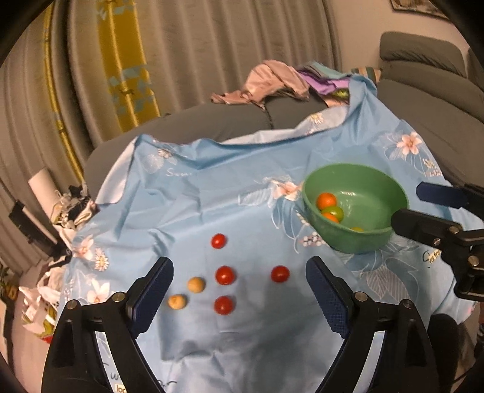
- Once the image is turned upside down by a half-turn rotation, is the red tomato @ (224, 274) on the left or right of the orange @ (326, 199)?
= right
- Going left to right through the image, is the red tomato @ (224, 274) the first of the red tomato @ (224, 274) and the orange @ (326, 199) you would count?
= yes
- Suppose the green bowl @ (367, 194) gets nudged to the right in the picture; would it end up more centred?
= no
